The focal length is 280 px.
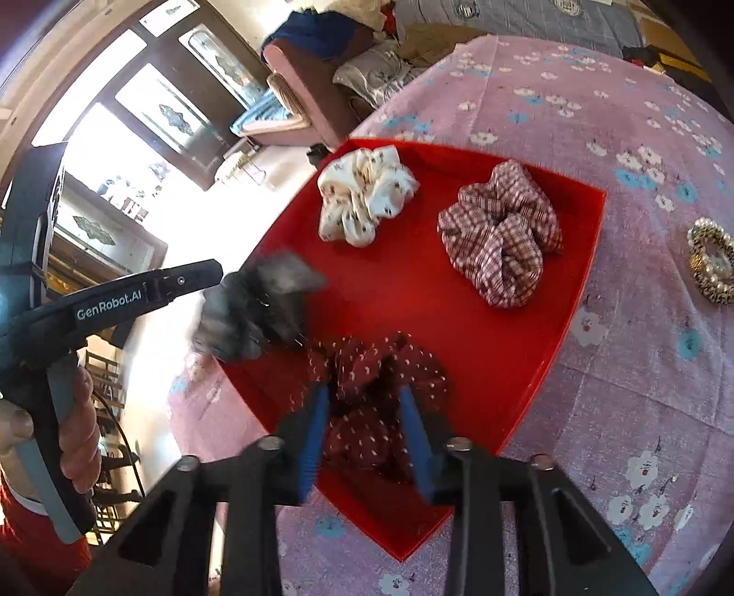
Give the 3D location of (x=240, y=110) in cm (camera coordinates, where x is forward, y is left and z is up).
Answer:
(248.0, 146.0, 247.0)

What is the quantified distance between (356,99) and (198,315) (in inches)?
66.97

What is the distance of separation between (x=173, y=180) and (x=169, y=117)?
2.827 ft

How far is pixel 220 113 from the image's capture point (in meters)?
2.343

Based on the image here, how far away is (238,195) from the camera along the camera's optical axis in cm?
221.0

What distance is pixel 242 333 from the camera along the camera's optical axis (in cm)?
17.7

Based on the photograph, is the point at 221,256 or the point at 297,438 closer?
the point at 297,438

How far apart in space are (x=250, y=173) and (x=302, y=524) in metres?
2.813

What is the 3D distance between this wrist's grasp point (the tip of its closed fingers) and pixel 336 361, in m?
0.030

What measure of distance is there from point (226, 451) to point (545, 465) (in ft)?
0.737

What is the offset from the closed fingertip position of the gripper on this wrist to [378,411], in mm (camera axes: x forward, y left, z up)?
(7, -7, -11)

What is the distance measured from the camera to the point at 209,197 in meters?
2.602

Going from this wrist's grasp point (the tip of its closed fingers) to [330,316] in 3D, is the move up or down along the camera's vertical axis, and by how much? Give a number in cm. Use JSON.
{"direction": "up", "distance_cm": 3.7}

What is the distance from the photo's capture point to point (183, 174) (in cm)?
250.6

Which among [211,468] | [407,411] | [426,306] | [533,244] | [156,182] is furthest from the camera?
[156,182]

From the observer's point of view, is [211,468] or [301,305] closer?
[211,468]

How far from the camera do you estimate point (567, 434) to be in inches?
4.41

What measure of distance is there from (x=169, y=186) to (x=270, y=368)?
150.59 inches

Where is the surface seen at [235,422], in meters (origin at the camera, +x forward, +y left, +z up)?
(0.206, 0.105, -0.088)

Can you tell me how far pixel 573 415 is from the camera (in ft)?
0.375

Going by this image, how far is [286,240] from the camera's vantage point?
24.4cm

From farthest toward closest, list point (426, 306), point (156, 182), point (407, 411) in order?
1. point (156, 182)
2. point (426, 306)
3. point (407, 411)

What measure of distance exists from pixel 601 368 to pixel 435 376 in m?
0.100

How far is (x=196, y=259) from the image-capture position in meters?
2.103

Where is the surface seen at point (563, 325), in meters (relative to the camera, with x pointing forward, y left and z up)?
(0.129, -0.113, -0.005)

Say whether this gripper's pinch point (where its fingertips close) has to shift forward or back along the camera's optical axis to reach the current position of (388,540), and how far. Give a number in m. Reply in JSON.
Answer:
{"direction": "back", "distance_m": 0.020}

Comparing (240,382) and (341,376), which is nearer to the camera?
(341,376)
